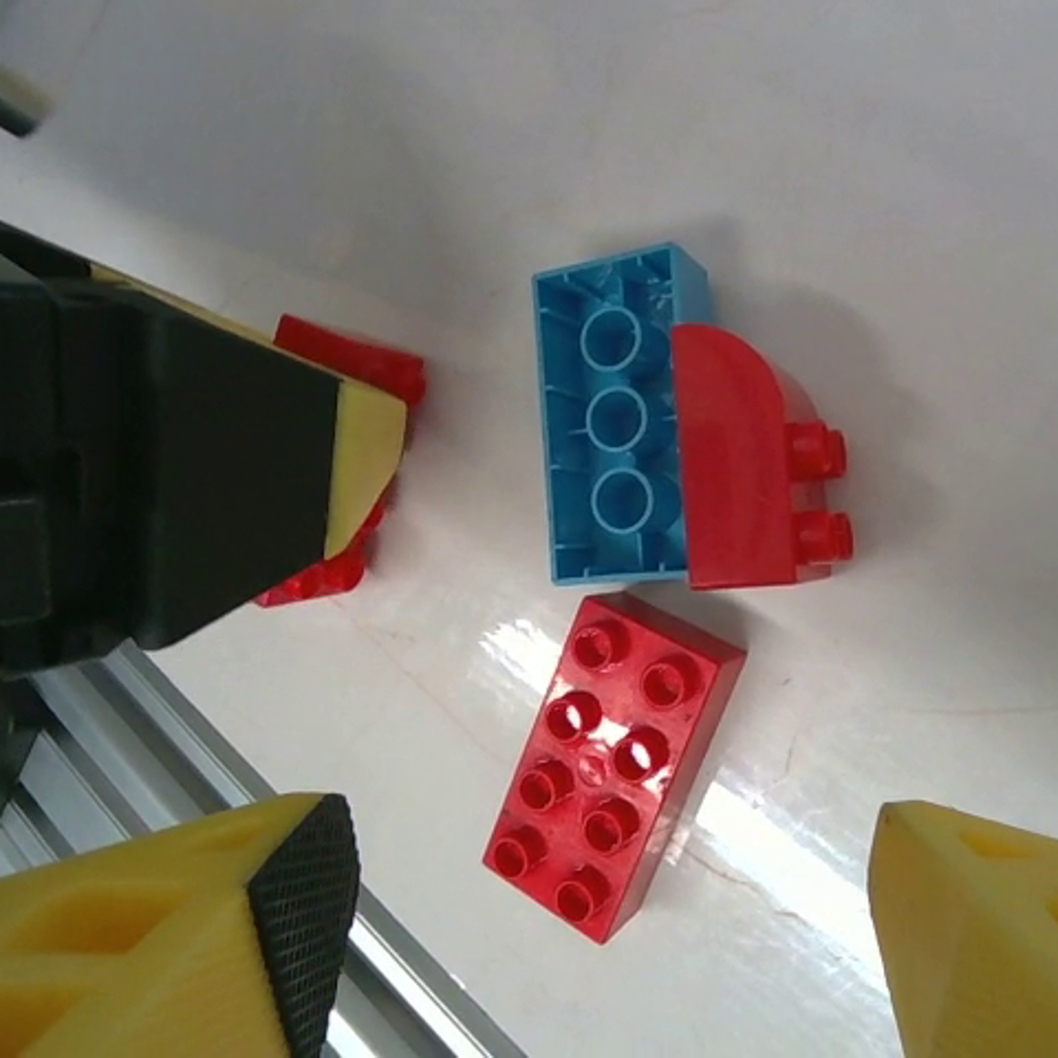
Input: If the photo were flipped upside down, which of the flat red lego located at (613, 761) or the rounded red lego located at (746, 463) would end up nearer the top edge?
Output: the flat red lego
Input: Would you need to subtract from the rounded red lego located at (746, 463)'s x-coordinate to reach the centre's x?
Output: yes
